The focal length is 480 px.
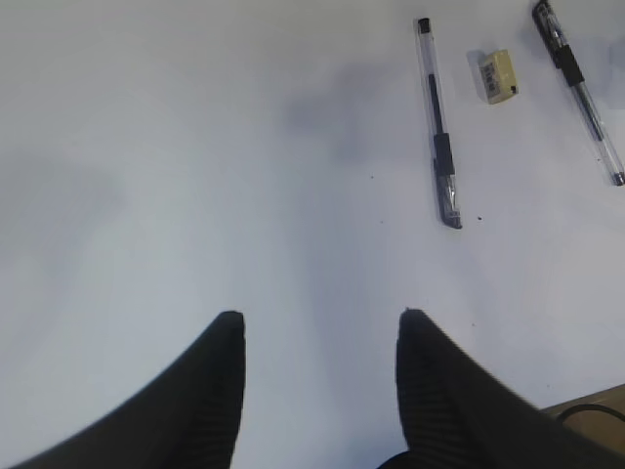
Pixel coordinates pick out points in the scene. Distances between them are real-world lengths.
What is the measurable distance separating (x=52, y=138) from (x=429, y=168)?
25.1 cm

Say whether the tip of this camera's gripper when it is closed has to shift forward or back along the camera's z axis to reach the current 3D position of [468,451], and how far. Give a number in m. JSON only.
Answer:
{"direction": "back", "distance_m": 0.050}

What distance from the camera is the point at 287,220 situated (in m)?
0.33

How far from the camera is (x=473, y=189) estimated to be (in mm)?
349

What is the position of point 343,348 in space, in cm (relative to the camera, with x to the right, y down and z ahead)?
(2.1, 8.9, 32.9)

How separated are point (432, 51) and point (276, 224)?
0.549 feet

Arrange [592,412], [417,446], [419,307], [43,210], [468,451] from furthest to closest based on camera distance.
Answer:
[592,412] → [419,307] → [43,210] → [417,446] → [468,451]

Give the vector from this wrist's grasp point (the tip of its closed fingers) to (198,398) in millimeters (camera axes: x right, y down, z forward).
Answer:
(-21, -2, -41)

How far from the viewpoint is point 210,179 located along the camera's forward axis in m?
0.32

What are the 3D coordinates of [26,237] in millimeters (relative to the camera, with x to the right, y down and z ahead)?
(-178, 12, 302)

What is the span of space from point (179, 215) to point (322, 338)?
12.7 centimetres

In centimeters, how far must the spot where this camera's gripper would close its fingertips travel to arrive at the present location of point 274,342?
21.0

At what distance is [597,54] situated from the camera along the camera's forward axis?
368 millimetres

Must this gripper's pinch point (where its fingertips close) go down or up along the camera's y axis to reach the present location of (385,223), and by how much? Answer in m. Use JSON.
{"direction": "up", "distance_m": 0.029}

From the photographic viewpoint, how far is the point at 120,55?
1.032ft

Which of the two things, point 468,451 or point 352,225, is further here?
point 352,225

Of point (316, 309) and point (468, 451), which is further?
point (316, 309)

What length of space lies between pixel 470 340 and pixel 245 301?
16.2 centimetres

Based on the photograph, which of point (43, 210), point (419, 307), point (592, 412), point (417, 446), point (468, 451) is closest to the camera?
point (468, 451)

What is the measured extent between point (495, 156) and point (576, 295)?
4.70 inches

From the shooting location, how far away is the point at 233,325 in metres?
0.11

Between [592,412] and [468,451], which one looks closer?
[468,451]

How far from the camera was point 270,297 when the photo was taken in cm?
32.3

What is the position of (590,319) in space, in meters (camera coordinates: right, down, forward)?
(0.206, 0.074, 0.360)

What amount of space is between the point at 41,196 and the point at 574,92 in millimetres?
380

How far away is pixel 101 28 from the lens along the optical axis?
31.3cm

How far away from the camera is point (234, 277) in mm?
320
